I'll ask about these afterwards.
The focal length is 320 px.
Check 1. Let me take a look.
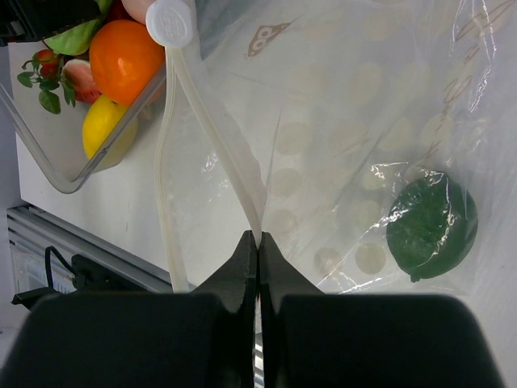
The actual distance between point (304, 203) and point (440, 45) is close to 19.1 cm.
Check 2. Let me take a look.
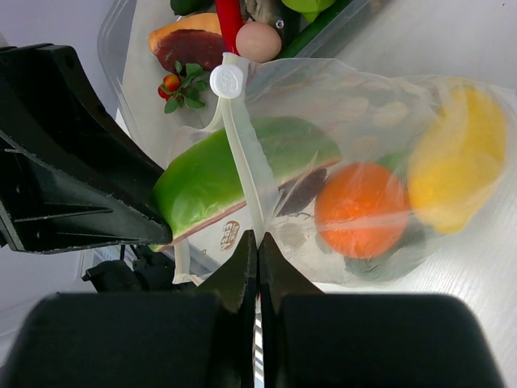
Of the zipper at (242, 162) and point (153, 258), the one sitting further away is point (153, 258).
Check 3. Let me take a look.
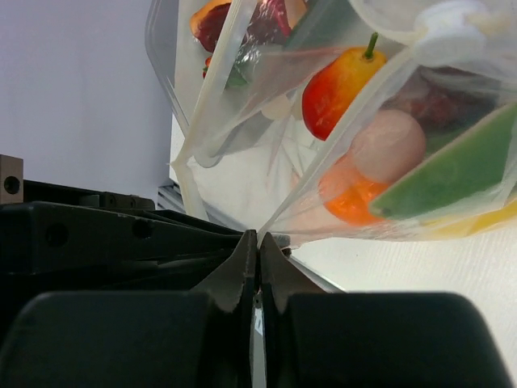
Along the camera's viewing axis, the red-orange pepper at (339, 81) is 20.9 cm out.
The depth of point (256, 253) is 11.6 cm.
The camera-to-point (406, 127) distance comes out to 19.1 cm.
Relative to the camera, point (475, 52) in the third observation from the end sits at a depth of 25.5 cm.
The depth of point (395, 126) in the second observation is 32.9 cm.
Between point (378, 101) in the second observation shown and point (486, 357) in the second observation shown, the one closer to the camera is point (486, 357) in the second observation shown.
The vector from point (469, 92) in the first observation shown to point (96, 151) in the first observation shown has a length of 39.5 cm.
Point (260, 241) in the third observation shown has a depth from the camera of 13.0 cm.
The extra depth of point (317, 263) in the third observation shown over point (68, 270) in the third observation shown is 32.9 cm.
